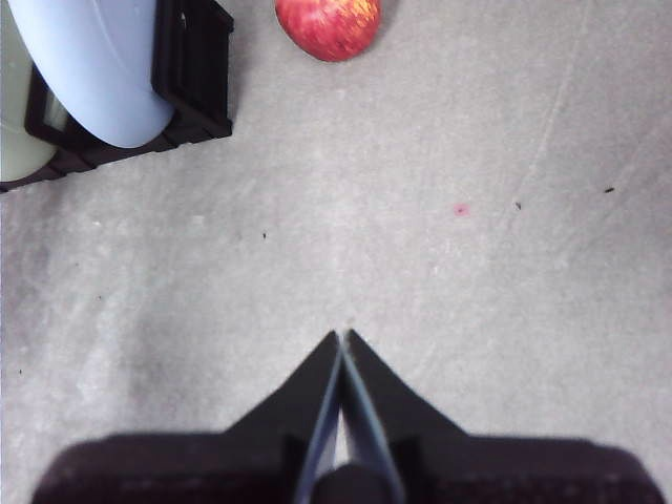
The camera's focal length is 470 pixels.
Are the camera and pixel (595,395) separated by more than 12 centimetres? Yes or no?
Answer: yes
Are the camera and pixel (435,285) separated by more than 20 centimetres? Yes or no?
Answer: yes
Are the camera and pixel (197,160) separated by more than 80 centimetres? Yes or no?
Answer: no
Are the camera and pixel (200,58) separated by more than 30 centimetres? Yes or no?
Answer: yes
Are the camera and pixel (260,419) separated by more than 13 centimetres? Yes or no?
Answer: no
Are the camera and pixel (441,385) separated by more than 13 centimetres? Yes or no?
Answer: yes
